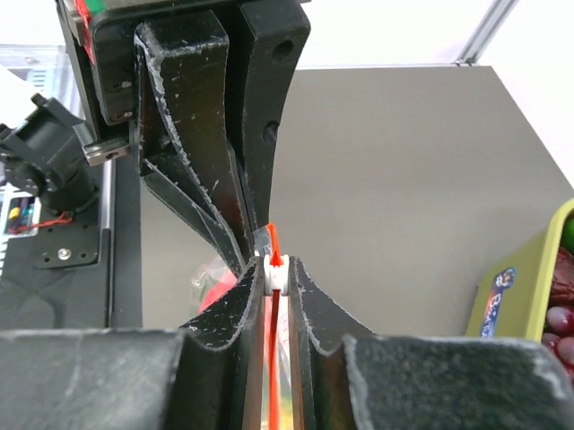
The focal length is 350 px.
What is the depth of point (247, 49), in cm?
10.2
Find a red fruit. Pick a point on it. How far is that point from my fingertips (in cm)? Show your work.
Where the fingertips would meet: pixel (278, 265), depth ≈ 14.9 cm
Red fruit: pixel (559, 315), depth ≈ 28.6 cm
Ahead = object depth - fingertip depth = 28.6 - 14.9 = 13.7 cm
Right of the fingertips ≈ 22.8 cm
Down from the fingertips ≈ 6.1 cm
Straight-line distance = √(ahead² + right² + down²) = √(13.7² + 22.8² + 6.1²) = 27.3 cm
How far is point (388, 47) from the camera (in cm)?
72.2
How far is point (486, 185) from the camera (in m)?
0.572
